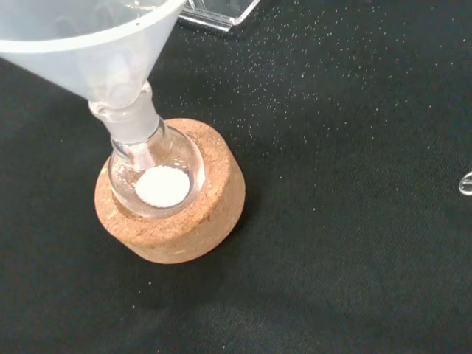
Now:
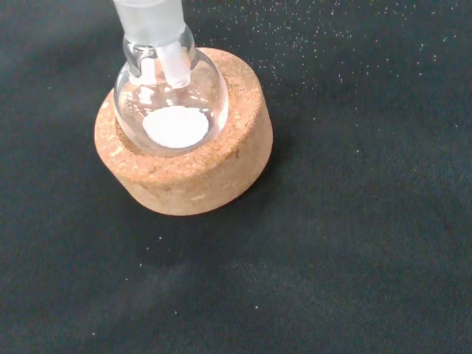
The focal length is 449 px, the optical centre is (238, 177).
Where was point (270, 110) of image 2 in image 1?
[244, 168]
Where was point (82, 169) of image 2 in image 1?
[88, 219]
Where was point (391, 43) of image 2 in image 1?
[351, 106]
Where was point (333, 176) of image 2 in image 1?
[292, 232]
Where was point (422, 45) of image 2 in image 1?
[377, 109]
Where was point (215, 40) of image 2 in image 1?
[201, 99]
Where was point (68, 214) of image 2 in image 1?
[76, 259]
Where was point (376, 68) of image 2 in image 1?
[335, 131]
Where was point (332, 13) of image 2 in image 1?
[302, 76]
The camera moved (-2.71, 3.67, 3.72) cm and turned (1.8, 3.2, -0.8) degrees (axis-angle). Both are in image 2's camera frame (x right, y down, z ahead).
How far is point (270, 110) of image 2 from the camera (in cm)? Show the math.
In image 1: (244, 168)
Lens distortion: small
Without the rotation = (244, 168) rotated by (-1.8, -3.2, 0.8) degrees = (219, 182)
Parallax in y = 182 - 110 = 72 px
Pixels from centre = 182 - 177 = 5 px
Depth = (focal length * move down - pixels from centre * move ahead) / parallax = (449 * 3.67 - 5 * 3.72) / 72 = (1647.83 - 18.6) / 72 = 1629.23 / 72 = 22.6 cm
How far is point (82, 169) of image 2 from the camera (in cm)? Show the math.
In image 1: (88, 219)
Lens distortion: small
Without the rotation = (88, 219) rotated by (-1.8, -3.2, 0.8) degrees = (58, 232)
Parallax in y = 232 - 169 = 63 px
Pixels from centre = 232 - 177 = 55 px
Depth = (focal length * move down - pixels from centre * move ahead) / parallax = (449 * 3.67 - 55 * 3.72) / 63 = (1647.83 - 204.6) / 63 = 1443.23 / 63 = 22.9 cm
